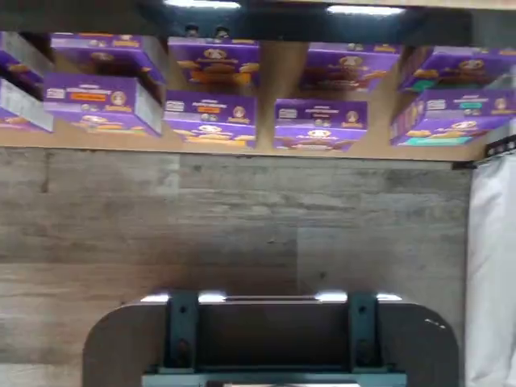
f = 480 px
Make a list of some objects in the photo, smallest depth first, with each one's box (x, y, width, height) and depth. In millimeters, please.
- purple snack box: [44, 73, 119, 62], 730 mm
- purple snack box: [164, 90, 92, 57], 731 mm
- purple snack box: [274, 99, 94, 52], 732 mm
- purple snack box: [390, 89, 126, 57], 734 mm
- purple snack box: [51, 33, 118, 51], 769 mm
- purple snack box: [0, 79, 53, 53], 792 mm
- purple snack box: [399, 46, 117, 46], 794 mm
- purple snack box: [301, 43, 100, 48], 796 mm
- purple snack box: [0, 31, 53, 57], 796 mm
- purple snack box: [169, 37, 91, 48], 807 mm
- white fabric sheet: [465, 155, 51, 232], 941 mm

